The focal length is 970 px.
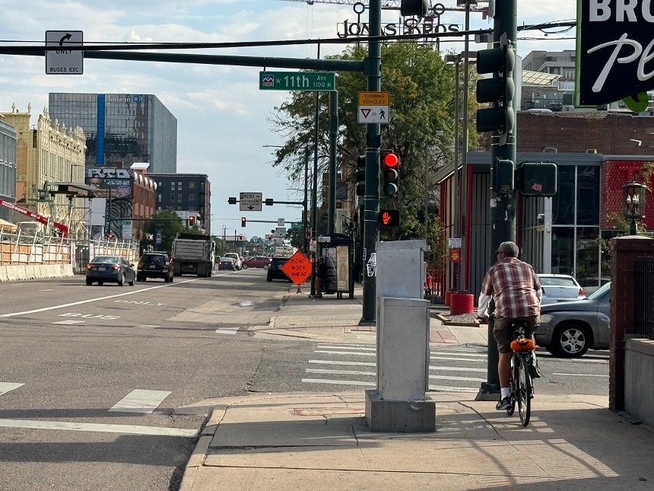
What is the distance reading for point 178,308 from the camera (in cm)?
2992

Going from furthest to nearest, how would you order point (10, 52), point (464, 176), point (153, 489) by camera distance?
1. point (464, 176)
2. point (10, 52)
3. point (153, 489)

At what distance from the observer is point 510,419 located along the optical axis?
9719 millimetres

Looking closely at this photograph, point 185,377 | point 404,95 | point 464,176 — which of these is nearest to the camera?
point 185,377

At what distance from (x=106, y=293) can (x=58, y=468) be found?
2896cm

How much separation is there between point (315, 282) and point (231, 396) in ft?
90.0

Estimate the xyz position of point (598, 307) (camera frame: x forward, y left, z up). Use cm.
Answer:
(1833, -515, -118)

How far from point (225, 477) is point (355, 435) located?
2.00 meters

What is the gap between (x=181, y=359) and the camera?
15.3m

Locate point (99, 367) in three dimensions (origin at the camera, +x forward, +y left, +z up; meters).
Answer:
(13.81, 3.25, -1.74)

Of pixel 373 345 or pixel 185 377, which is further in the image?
pixel 373 345

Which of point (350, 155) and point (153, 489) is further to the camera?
point (350, 155)

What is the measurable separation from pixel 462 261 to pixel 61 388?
106ft

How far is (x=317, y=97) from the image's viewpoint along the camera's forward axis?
156 feet

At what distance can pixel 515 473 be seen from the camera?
23.9 feet

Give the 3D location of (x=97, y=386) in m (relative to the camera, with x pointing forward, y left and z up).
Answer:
(11.95, 2.83, -1.74)

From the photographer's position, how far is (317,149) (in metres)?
49.3

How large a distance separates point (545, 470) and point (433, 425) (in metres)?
1.64

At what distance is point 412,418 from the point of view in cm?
884

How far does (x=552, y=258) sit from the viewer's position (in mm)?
41062

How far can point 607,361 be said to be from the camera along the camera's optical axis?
1820cm

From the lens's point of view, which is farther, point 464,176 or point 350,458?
point 464,176

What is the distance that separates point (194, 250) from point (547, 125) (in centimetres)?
2735
